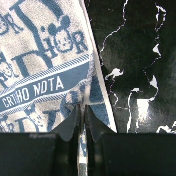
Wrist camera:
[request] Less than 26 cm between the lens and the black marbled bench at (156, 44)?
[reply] yes
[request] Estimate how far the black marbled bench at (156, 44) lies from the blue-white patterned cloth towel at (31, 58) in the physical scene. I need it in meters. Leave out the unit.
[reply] 0.152
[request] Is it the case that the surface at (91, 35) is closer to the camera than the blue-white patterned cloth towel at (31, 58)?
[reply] yes
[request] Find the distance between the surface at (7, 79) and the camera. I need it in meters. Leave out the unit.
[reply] 0.223
